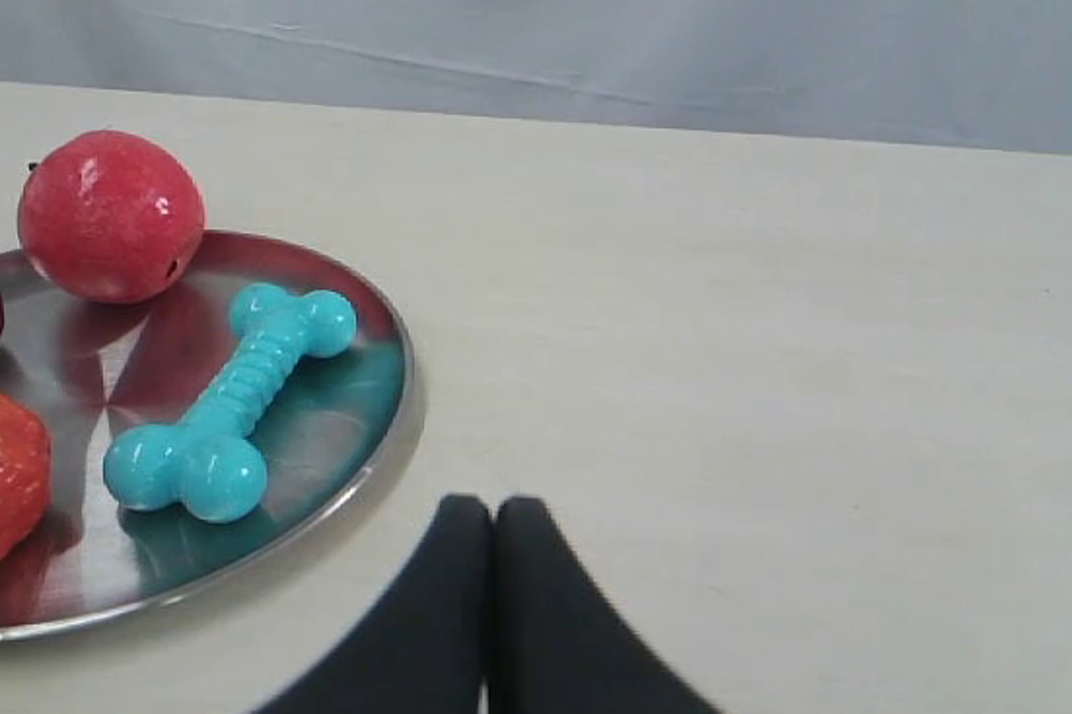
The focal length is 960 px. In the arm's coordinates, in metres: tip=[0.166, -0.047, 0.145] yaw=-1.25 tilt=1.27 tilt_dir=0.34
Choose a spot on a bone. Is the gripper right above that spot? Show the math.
Bone: at (232, 403)
Going straight down, the gripper lands: below the picture
Offset right in the picture ≈ -0.101 m
Offset up in the picture ≈ 0.210 m
Picture right, in the arm's axes = (cos(yaw), sin(yaw)) = (cos(-1.25), sin(-1.25)) = (0.315, -0.949)
Picture up, in the arm's axes = (-sin(yaw), cos(yaw)) = (0.949, 0.315)
Move = offset right · picture right + offset up · picture up = -0.101 · (0.315, -0.949) + 0.210 · (0.949, 0.315) = (0.167, 0.162) m
Target = tip + move = (0.166, -0.047) + (0.167, 0.162) = (0.333, 0.115) m
Distance to move = √(0.167² + 0.162²) = 0.233 m
Lined up (within 0.02 m)? 0.233 ≥ 0.02, so no
